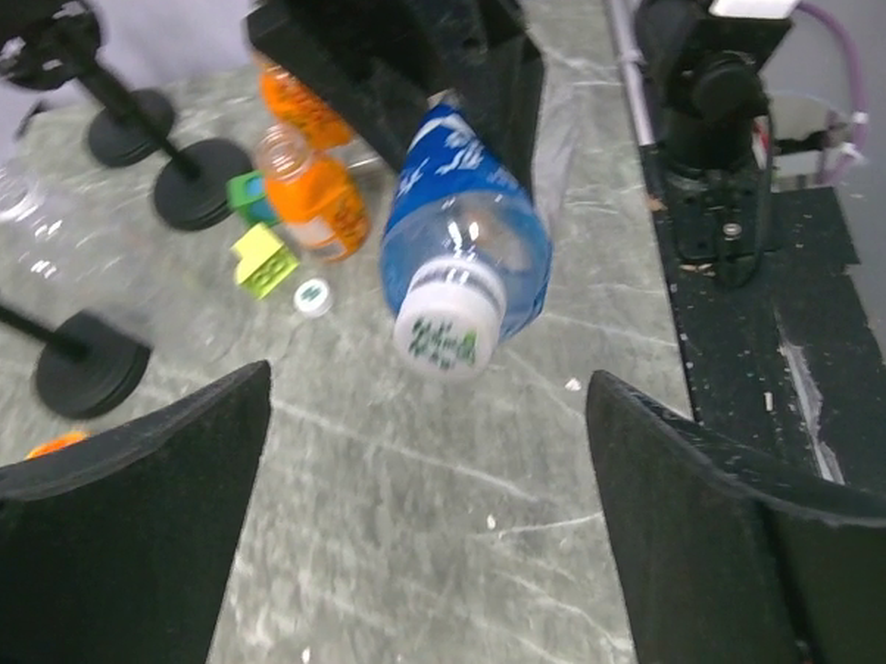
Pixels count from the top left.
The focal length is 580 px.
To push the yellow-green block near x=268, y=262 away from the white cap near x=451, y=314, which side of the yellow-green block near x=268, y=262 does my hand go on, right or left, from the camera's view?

Right.

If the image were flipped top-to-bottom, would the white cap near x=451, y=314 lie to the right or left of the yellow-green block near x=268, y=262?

Right.

